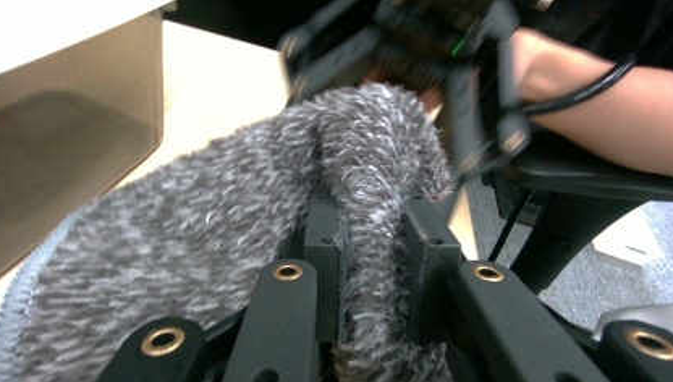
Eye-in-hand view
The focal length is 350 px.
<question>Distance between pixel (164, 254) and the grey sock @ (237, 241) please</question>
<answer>Approximately 2.2cm.</answer>
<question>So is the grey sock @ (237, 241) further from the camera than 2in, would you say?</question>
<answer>Yes.</answer>
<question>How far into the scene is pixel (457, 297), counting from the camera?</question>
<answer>Approximately 7.2cm.</answer>
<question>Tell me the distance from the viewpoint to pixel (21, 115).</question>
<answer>Approximately 16.1cm.</answer>
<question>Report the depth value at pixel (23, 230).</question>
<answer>Approximately 19.4cm.</answer>
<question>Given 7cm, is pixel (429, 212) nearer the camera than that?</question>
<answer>No.</answer>
